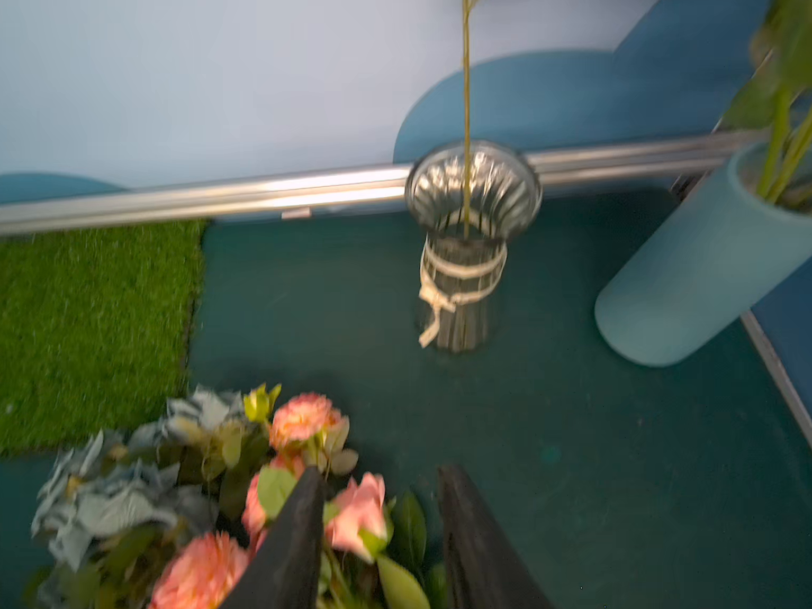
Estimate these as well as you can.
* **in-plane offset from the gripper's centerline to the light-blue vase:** 24.3 centimeters right, 0.4 centimeters up
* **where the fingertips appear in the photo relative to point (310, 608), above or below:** above
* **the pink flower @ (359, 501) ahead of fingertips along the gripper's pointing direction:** 14.8 centimeters
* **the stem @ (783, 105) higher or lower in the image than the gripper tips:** higher
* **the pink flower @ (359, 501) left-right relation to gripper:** left
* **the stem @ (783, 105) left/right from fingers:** 21.5 centimeters right
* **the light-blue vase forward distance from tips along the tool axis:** 17.6 centimeters
